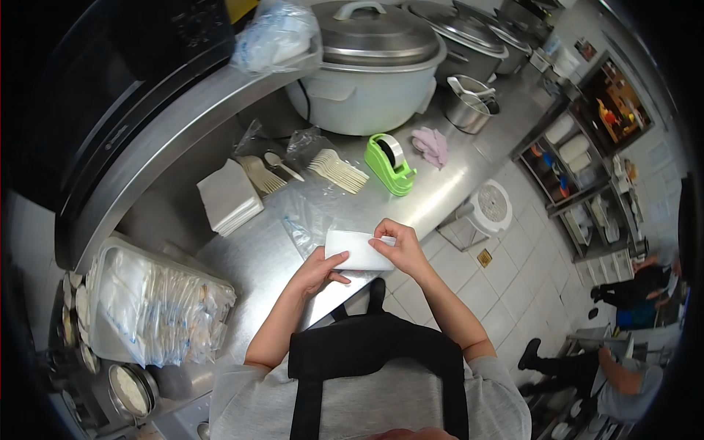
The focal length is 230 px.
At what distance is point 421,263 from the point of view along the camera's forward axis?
36.4 centimetres

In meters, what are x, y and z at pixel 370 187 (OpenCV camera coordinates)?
(0.044, -0.103, 0.561)

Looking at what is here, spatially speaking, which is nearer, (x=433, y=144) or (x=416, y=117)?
(x=433, y=144)

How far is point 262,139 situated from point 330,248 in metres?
0.398

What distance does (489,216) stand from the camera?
0.993m

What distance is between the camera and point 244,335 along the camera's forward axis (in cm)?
46.0

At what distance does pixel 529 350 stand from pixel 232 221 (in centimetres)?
204.5

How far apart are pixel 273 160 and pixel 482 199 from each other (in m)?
0.988

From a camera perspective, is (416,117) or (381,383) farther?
(416,117)

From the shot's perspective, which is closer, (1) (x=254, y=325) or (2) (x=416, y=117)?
(1) (x=254, y=325)

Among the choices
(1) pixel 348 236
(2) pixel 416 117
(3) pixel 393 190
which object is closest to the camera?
(1) pixel 348 236

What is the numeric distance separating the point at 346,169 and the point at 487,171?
57.49 inches

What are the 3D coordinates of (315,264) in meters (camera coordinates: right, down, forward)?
(-0.065, 0.061, 0.385)

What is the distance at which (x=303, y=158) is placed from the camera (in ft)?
1.859

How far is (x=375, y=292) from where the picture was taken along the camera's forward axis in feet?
4.032

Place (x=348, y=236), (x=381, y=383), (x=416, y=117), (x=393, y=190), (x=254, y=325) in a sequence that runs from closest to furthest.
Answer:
(x=381, y=383), (x=348, y=236), (x=254, y=325), (x=393, y=190), (x=416, y=117)

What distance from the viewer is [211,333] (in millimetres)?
379

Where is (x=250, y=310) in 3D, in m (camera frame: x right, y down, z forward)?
(-0.243, 0.196, 0.476)

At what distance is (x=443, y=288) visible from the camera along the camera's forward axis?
0.359 meters

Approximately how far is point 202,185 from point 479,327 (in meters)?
0.708

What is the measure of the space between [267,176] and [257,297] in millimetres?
308

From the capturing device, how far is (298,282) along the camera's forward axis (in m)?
0.375

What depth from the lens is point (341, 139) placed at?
1.919 feet
